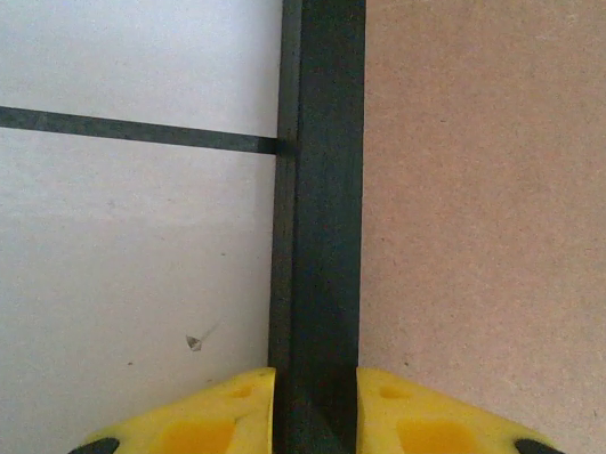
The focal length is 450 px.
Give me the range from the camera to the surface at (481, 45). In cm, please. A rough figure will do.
Estimated at 12 centimetres.
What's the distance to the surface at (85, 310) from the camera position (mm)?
About 87 millimetres from the camera.
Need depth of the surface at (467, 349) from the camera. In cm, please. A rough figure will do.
The depth is 11 centimetres.
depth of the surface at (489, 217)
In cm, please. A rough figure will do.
Approximately 12 centimetres.
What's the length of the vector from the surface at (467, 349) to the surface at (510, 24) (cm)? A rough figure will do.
The distance is about 9 centimetres.
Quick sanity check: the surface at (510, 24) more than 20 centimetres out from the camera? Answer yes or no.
No
